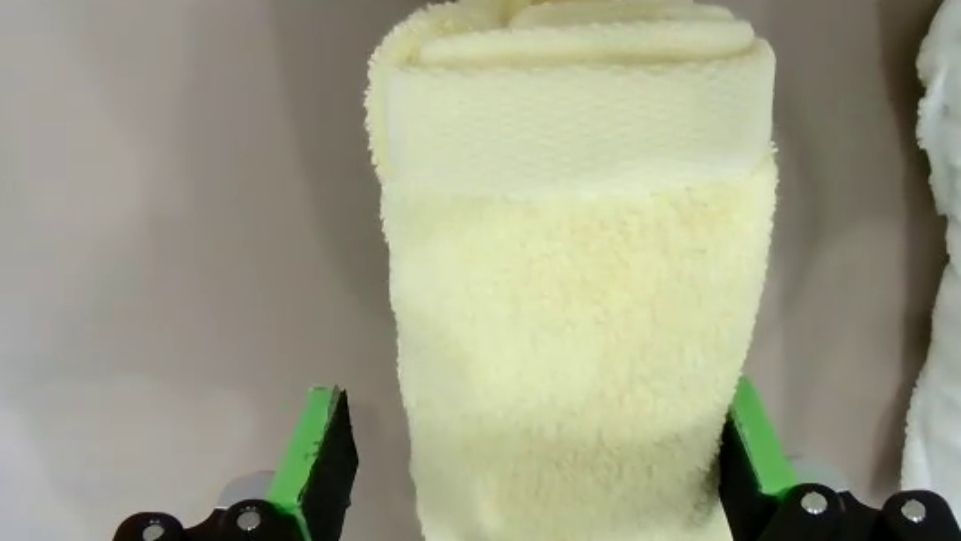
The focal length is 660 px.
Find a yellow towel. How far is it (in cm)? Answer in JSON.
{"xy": [574, 134], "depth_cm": 8.9}
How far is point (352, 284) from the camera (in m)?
0.17
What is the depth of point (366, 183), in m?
0.16
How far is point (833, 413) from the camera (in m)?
0.21
